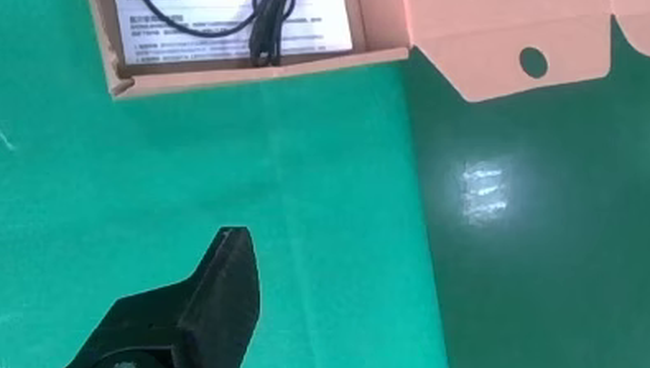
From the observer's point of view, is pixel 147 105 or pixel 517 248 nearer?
pixel 147 105

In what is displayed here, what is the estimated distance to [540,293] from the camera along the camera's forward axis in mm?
571

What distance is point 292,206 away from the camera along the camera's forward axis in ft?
1.614

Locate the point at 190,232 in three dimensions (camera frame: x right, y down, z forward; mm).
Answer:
(-82, 31, 464)

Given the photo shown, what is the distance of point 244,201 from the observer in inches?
18.83

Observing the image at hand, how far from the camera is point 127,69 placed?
44.3 centimetres

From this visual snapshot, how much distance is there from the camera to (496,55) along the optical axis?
48.5 centimetres

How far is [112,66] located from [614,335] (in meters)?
0.452

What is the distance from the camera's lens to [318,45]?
19.20 inches

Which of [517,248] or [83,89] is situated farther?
[517,248]

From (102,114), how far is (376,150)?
0.181 m

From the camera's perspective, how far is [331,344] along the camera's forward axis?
50.2 centimetres

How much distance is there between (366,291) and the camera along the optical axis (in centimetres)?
51.4

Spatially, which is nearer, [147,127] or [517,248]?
[147,127]

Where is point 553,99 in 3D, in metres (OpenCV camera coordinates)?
(0.182, -0.068, 0.553)

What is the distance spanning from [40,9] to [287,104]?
0.152 metres

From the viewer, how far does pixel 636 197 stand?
23.03 inches

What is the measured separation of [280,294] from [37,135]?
0.573 ft

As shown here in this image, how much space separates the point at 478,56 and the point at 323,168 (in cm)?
13.0

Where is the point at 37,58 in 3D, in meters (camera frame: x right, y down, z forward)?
(-0.157, -0.070, 0.429)

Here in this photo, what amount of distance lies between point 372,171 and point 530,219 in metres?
0.143
